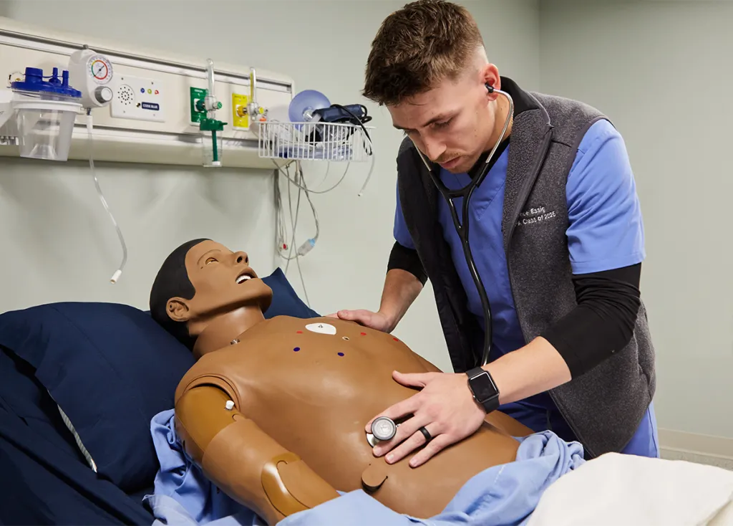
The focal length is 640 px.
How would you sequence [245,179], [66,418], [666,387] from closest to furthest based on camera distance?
[66,418]
[245,179]
[666,387]

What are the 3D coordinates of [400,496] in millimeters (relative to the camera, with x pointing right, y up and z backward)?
(57, -393, -1085)

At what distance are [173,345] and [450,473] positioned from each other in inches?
30.2

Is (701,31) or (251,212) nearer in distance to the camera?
(251,212)

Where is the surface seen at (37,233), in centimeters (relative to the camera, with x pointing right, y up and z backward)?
(-82, 7, -160)

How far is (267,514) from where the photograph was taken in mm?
995

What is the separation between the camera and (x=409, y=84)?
3.82ft

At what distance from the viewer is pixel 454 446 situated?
114 centimetres

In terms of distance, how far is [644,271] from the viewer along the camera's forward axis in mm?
3246

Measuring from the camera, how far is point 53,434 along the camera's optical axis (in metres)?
1.26

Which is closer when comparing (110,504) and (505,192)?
(110,504)

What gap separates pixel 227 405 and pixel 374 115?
5.43 feet

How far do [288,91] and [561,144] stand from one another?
1060mm

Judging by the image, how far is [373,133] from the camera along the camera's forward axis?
101 inches

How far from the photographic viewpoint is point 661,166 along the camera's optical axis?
3.14 metres

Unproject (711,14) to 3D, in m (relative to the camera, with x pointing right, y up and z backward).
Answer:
(1.57, 1.12, -2.92)

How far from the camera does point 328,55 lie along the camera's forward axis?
2.34m

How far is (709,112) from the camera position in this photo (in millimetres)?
2973

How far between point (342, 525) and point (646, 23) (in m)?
3.03

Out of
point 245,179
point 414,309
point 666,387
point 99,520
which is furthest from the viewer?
point 666,387

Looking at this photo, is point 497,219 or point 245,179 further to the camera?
point 245,179

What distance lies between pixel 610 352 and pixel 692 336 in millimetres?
2233

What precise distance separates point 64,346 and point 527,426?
106 centimetres
